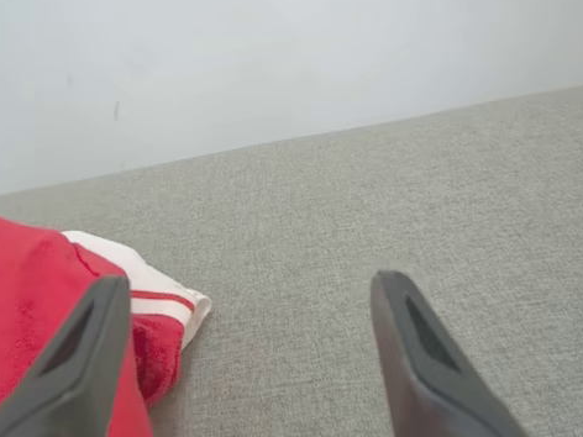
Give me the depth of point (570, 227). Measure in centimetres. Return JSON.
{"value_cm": 27.8}
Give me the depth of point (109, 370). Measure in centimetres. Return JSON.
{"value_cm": 9.3}
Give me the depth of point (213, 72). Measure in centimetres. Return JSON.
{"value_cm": 57.8}
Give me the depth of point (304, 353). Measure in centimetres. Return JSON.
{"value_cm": 23.0}
